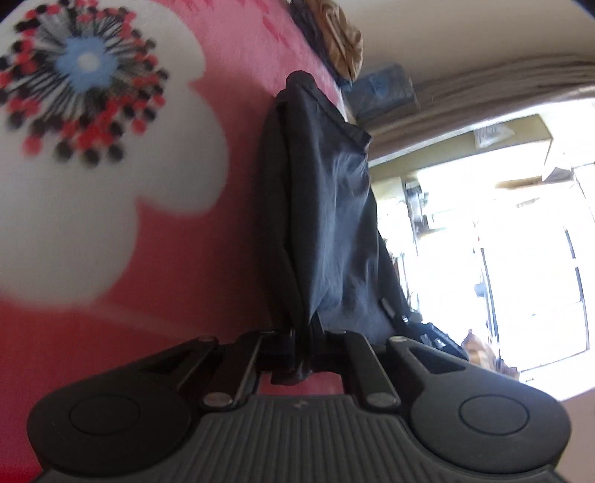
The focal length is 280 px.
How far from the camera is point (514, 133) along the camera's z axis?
130.6 centimetres

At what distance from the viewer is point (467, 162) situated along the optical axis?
1541 millimetres

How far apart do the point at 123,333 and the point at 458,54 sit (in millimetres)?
1831

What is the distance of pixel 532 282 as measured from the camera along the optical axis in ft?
7.201

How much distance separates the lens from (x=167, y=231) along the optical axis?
0.462 feet

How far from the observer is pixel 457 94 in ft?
3.824

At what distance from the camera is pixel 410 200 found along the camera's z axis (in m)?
1.746

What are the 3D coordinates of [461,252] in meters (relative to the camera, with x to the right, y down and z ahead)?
(1.539, -0.057, 2.369)

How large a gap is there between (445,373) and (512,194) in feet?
8.295

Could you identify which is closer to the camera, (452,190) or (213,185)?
(213,185)

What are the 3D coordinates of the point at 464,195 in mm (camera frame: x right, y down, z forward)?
(1344, -504, 1980)

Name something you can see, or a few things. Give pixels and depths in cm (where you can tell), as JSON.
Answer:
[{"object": "dark navy garment", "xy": [335, 208]}, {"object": "pink fleece blanket", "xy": [231, 112], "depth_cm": 20.7}]

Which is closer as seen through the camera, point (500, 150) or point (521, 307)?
point (500, 150)

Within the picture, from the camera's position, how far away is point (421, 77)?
1.304 m

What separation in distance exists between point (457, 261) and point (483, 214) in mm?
517

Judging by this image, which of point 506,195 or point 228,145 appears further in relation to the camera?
point 506,195

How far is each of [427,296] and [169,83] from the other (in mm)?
2760

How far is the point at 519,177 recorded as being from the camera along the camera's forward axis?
1657 mm
